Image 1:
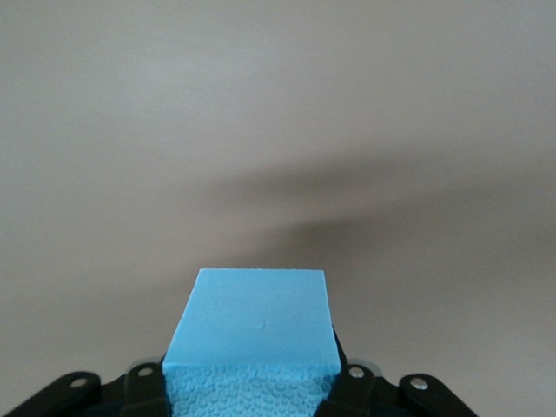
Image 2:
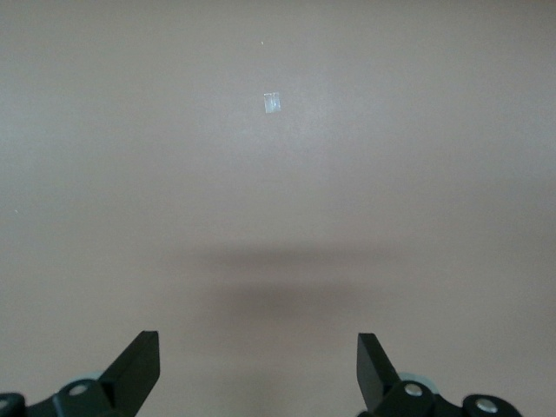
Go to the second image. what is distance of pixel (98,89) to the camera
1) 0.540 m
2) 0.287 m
1
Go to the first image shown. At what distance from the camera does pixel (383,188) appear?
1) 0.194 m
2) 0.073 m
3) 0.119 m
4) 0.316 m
4
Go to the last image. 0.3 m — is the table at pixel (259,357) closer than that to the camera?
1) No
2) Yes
1
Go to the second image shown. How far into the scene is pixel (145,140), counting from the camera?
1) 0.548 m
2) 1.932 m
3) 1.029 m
1
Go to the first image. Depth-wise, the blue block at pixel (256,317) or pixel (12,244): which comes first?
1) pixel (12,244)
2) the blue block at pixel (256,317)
2
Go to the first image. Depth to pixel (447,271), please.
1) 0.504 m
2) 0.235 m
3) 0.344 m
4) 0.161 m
3
